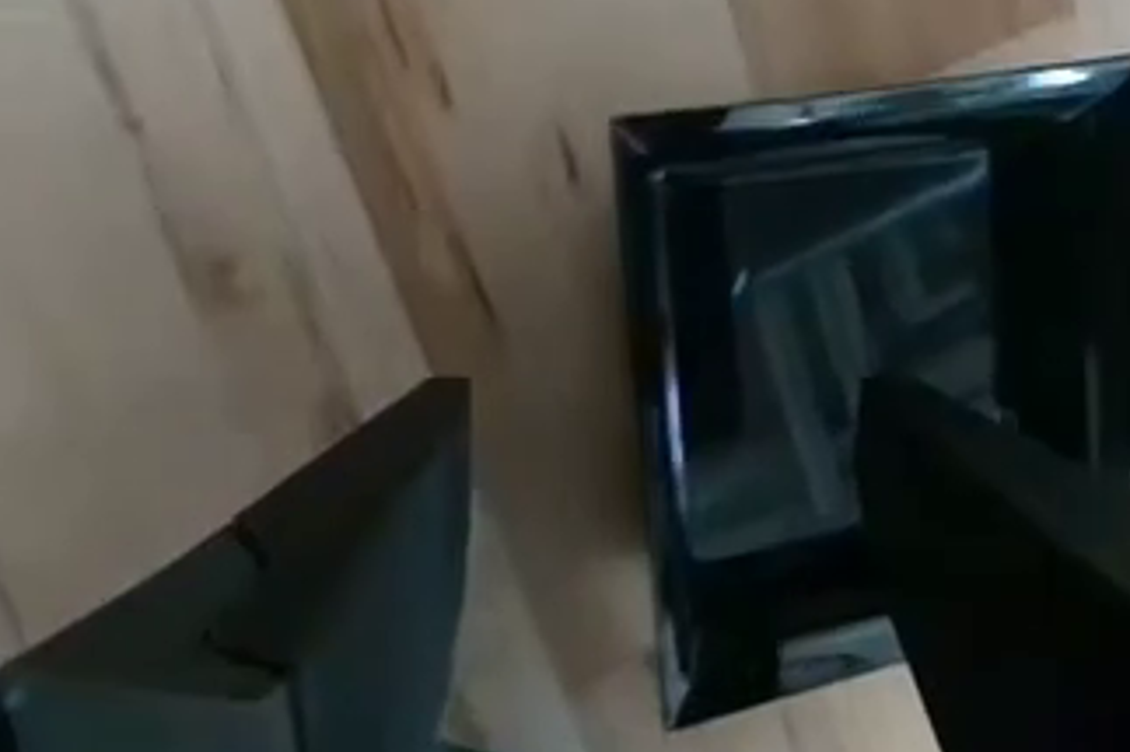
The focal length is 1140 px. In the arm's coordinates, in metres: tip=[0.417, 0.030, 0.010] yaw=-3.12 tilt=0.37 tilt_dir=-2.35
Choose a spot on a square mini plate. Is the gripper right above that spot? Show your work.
Square mini plate: at (897, 229)
Spot straight below the gripper: (655, 401)
Error right in the image ≈ 0.027 m
Error up in the image ≈ 0.017 m
Image right, in the arm's axes = (cos(yaw), sin(yaw)) = (cos(-3.12), sin(-3.12)) = (-1.000, -0.022)
Image up, in the arm's axes = (-sin(yaw), cos(yaw)) = (0.022, -1.000)
Move = error right · image right + error up · image up = 0.027 · (-1.000, -0.022) + 0.017 · (0.022, -1.000) = (-0.027, -0.018) m
New position = tip + move = (0.417, 0.030) + (-0.027, -0.018) = (0.390, 0.012) m
Distance to move = √((-0.027)² + (-0.018)²) = 0.032 m
Lined up (within 0.02 m)? 0.032 ≥ 0.02, so no
